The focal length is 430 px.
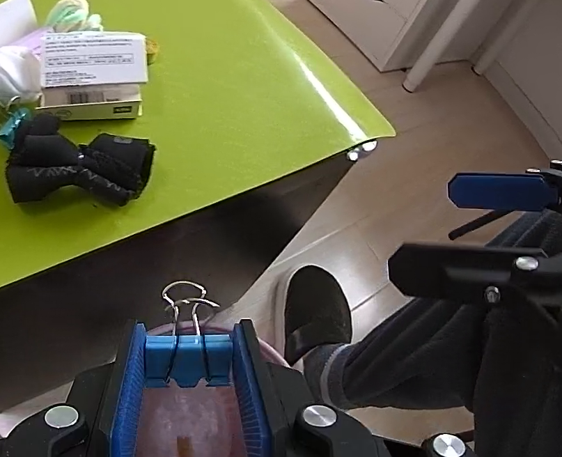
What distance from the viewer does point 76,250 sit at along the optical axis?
0.676 ft

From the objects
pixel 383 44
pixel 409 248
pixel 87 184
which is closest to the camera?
pixel 409 248

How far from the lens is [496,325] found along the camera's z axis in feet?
0.846

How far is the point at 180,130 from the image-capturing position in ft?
0.883

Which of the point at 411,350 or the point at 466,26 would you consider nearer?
the point at 411,350

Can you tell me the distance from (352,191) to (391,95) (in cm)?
38.2

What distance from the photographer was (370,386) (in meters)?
0.402

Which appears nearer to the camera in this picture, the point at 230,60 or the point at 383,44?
the point at 230,60

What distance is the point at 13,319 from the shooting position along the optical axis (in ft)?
0.723

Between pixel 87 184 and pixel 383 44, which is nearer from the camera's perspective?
pixel 87 184

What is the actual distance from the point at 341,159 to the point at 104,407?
27.7 centimetres

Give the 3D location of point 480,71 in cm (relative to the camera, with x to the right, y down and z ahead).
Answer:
(74.5, -54.8, 135.8)

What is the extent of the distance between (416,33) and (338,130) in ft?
2.818

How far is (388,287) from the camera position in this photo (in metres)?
0.766

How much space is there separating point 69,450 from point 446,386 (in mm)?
312

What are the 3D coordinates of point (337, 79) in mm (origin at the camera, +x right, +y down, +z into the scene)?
(54, -131, 365)

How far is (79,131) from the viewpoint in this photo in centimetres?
24.1

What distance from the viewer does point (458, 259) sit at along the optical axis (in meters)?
0.126

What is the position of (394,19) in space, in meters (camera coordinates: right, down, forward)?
(0.315, -0.525, 0.988)

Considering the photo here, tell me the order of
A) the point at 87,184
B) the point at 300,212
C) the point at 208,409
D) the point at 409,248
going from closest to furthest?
the point at 409,248
the point at 87,184
the point at 300,212
the point at 208,409

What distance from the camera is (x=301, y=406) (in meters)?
0.085

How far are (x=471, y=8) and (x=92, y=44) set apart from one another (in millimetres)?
955

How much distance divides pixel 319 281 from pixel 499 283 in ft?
1.804
